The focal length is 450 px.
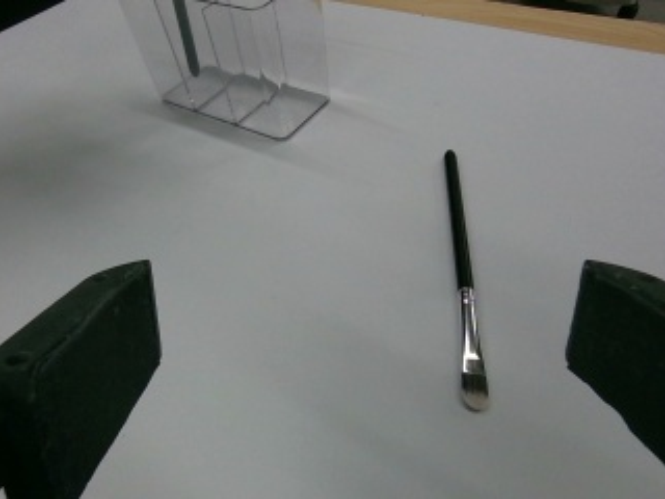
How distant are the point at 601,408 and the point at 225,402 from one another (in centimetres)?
14.7

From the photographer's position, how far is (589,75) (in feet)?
1.039

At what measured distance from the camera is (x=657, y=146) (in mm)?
264

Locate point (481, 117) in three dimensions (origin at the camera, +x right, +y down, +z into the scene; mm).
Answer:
(97, -86, 297)

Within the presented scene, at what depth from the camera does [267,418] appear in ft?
0.594

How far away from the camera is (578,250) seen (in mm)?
221

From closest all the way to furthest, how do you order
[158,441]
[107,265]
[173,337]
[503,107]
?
1. [158,441]
2. [173,337]
3. [107,265]
4. [503,107]

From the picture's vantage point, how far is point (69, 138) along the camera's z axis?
12.89 inches

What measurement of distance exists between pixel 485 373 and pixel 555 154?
0.496 ft

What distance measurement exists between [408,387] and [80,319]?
5.69 inches

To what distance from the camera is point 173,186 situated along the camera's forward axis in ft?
0.920

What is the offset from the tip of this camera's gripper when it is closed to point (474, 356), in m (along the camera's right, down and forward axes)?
(0.053, 0.038, 0.076)

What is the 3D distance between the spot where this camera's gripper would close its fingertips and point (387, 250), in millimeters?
121

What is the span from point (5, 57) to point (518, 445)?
0.538m

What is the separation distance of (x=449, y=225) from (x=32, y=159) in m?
0.291

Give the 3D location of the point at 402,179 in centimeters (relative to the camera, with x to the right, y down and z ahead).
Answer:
(4.0, -4.1, 26.5)

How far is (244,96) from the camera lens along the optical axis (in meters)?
0.287

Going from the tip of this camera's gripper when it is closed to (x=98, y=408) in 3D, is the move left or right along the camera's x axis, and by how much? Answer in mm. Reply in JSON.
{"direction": "left", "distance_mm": 42}

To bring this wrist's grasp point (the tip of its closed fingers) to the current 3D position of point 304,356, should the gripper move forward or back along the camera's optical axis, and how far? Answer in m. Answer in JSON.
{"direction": "forward", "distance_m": 0.085}

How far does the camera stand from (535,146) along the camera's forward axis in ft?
0.900

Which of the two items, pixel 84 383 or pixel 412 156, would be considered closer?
pixel 84 383

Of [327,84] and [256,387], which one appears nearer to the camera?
[256,387]

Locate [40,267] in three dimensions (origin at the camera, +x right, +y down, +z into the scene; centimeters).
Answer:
(-16.3, 1.0, 24.6)

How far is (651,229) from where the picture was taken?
0.226m

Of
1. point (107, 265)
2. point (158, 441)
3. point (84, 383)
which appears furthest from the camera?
point (107, 265)

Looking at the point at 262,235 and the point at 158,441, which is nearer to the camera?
the point at 158,441

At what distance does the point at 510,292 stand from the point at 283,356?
107mm
